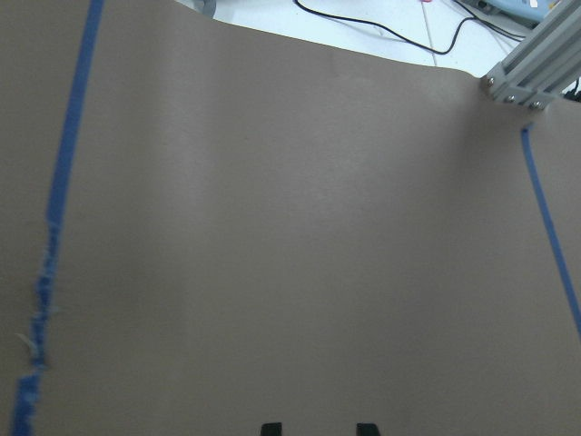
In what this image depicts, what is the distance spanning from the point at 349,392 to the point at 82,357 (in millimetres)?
162

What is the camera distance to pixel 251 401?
0.253 m

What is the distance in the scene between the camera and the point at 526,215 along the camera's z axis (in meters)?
0.378

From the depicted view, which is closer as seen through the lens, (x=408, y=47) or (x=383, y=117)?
(x=383, y=117)

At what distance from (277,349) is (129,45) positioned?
25.5 centimetres

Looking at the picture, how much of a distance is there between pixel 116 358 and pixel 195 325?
0.155 ft

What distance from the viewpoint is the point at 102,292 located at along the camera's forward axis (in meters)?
0.253

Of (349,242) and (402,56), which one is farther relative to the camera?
(402,56)

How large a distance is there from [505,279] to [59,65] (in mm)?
379

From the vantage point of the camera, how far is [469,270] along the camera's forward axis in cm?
33.6

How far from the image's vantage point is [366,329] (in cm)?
29.1

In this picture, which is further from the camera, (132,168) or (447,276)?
(447,276)

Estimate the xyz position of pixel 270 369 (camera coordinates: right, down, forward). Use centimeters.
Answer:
(-1.3, 9.3, 26.3)

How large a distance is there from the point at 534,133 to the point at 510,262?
6.25 inches

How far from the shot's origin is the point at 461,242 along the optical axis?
34.5 cm

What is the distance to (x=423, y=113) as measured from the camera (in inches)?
15.47

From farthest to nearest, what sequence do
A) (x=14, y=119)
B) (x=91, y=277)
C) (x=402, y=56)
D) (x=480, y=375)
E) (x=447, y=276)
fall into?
(x=402, y=56), (x=447, y=276), (x=480, y=375), (x=14, y=119), (x=91, y=277)

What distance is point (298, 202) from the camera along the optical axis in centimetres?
31.6

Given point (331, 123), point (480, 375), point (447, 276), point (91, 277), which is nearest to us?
point (91, 277)

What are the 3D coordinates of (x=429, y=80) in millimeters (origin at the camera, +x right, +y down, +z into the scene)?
(136, -137, 413)

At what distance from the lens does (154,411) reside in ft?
0.774

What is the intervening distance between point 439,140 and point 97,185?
288 millimetres

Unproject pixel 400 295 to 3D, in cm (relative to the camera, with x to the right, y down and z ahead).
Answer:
(8.0, 5.5, 30.9)
